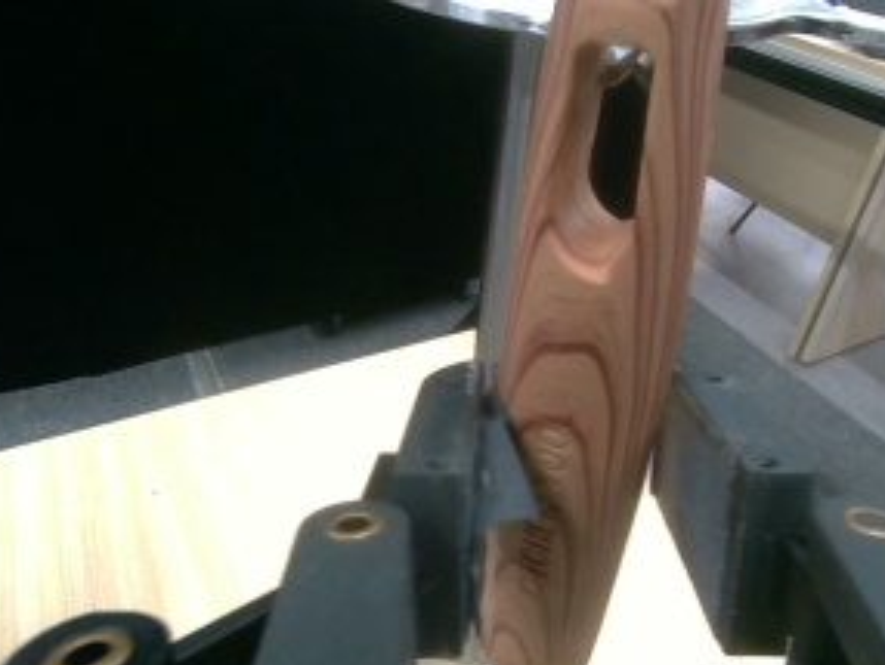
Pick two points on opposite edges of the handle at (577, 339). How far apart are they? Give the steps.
Real size ~ 2.3 cm
Edge pixels: (504, 329), (673, 352)
Size in the image = sqrt((673 - 504)**2 + (352 - 329)**2) = 171 px
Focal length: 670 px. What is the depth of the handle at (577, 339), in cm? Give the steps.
Depth = focal length * real size / size in the image = 670 * 2.3 / 171 = 9.0 cm
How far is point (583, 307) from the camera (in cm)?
8.8
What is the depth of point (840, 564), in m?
0.06
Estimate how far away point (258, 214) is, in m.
1.19
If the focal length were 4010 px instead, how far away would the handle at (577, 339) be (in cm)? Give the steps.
Depth = focal length * real size / size in the image = 4010 * 2.3 / 171 = 53.9 cm
